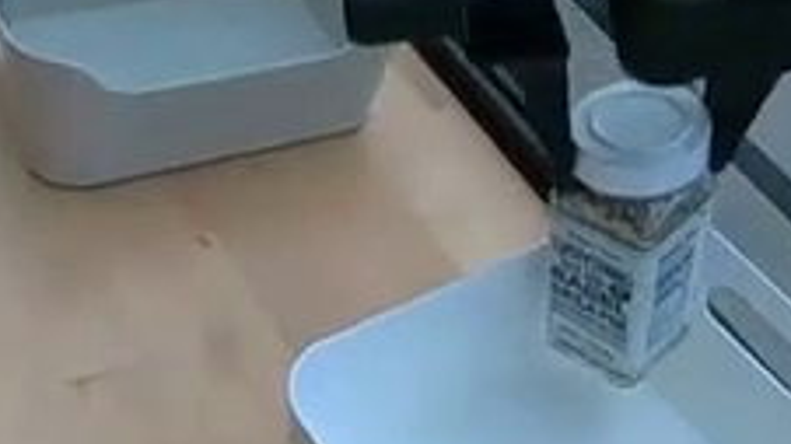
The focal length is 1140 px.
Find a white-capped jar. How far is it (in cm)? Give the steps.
Location: (631, 235)
Opposite edges: (549, 227), (706, 240)
Span in pixels = √((706 - 549)² + (240 - 227)²) = 158 px
True span ≈ 5.4 cm
Distance = focal length × true span / span in pixels = 1140 × 5.4 / 158 = 39.0 cm
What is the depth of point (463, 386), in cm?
47.8
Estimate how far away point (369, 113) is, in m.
0.58
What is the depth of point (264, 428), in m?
0.46
